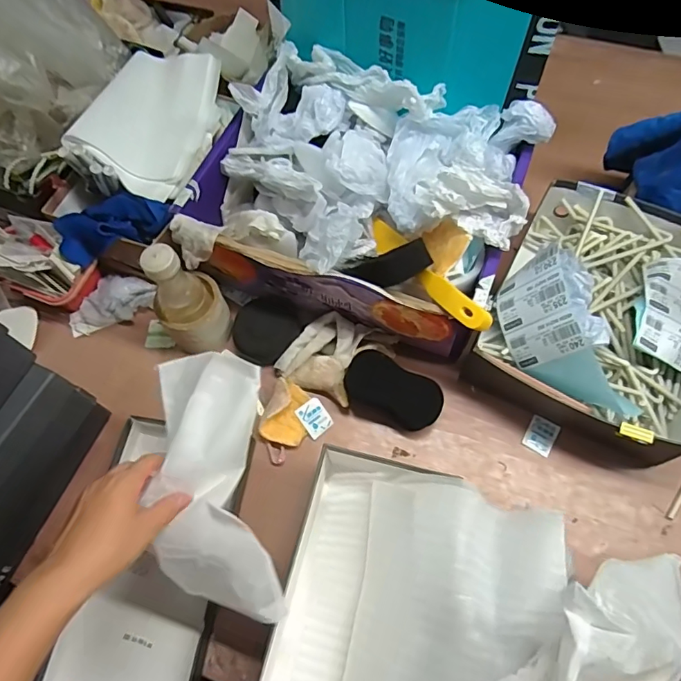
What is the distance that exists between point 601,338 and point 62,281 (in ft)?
2.388

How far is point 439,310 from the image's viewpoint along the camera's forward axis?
0.555 metres

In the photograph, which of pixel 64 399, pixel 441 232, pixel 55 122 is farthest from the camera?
pixel 55 122

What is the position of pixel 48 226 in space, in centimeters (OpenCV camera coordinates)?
(-41.2, -16.1, 69.5)

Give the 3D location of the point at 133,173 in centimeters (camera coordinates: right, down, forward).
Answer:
(-28.8, -23.2, 68.5)

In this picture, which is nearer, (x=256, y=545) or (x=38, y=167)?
(x=256, y=545)

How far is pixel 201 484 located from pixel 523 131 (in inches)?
21.42

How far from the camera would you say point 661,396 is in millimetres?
602

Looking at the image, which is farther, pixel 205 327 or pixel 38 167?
pixel 38 167

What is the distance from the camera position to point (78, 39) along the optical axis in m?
0.708

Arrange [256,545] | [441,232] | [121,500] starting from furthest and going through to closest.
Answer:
1. [441,232]
2. [256,545]
3. [121,500]

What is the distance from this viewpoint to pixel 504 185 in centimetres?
53.5

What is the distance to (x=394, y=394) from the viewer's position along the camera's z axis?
24.73 inches

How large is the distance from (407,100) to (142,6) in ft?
2.206

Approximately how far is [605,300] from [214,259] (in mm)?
525

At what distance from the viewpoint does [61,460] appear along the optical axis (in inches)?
22.47

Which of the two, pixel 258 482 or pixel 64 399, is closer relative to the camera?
pixel 64 399

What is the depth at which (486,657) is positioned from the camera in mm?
421

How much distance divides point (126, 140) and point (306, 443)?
500 mm

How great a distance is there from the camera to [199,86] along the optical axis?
75.9 cm

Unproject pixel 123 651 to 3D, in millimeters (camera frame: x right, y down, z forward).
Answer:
(-237, 339, 537)

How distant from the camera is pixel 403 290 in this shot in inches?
23.83

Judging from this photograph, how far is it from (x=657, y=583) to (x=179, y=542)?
42.4cm
